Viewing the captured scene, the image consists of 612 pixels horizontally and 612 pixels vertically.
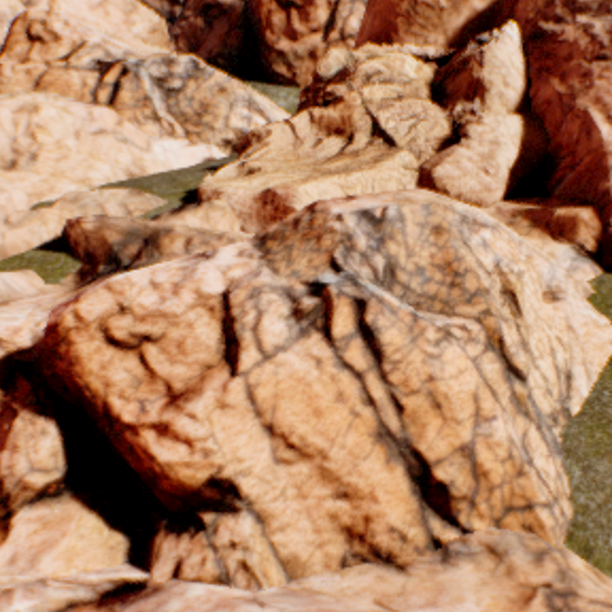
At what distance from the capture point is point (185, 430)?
22.5 feet

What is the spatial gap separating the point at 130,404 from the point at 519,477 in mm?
4291

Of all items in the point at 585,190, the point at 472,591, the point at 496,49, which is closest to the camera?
the point at 472,591

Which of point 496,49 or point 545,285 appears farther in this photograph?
point 496,49

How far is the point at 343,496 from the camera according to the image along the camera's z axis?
708 cm

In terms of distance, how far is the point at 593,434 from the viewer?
863 centimetres

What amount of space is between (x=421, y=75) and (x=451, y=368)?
953 centimetres

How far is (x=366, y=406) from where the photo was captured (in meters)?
7.14

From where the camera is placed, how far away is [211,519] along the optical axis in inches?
269

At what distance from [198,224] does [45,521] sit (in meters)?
6.08

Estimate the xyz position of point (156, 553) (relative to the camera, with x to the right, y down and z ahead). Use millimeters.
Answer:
(-1452, 2466, 6780)

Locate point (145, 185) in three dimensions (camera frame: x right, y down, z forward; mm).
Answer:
(-3130, -2362, 14247)

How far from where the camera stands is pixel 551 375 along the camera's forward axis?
8884mm

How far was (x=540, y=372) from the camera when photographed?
855 centimetres

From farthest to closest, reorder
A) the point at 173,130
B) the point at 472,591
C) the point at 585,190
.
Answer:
the point at 173,130 > the point at 585,190 > the point at 472,591

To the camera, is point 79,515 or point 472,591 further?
point 79,515

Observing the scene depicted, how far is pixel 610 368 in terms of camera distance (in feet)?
31.0

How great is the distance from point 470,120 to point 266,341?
324 inches

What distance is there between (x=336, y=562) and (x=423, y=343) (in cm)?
251

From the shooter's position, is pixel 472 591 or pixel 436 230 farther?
pixel 436 230

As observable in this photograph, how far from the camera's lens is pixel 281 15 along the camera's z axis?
72632 millimetres

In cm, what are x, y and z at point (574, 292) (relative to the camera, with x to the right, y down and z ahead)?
(426, -21, 1034)

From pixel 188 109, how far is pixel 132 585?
27690 millimetres
